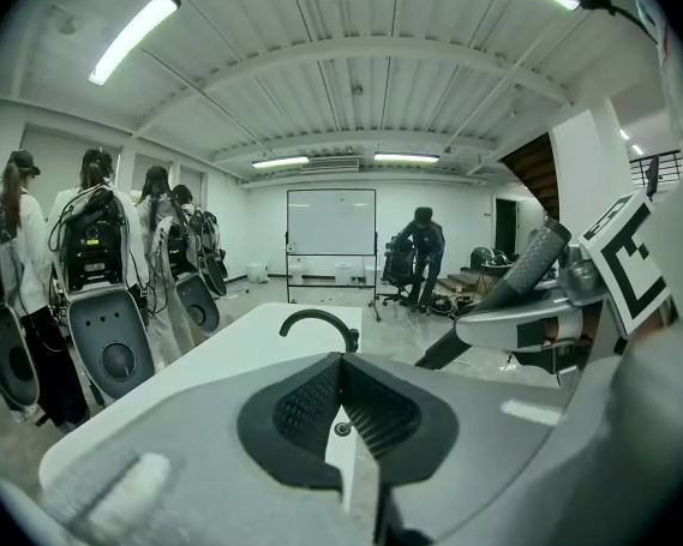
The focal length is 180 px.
**Question:** Would point (484, 235) be farther from the viewpoint than point (425, 289)? Answer yes or no.
**Answer:** Yes.

**Question:** Please tell me the depth of point (258, 329) as seen from the camera. Report lengths in centimetres.
**Answer:** 91 cm.

**Question:** Please determine whether point (426, 120) is closer to the camera than point (419, 199). Answer yes or no.
**Answer:** Yes.

**Question:** Point (324, 317) — depth? Report lengths in centimetres.
**Answer:** 43 cm.

**Question:** What's the camera's distance to point (219, 195)? Report lengths in centimetres.
**Answer:** 329 cm.

**Question:** Distance, point (324, 317) to point (425, 289)? Report lengths in centimetres.
**Answer:** 225 cm.

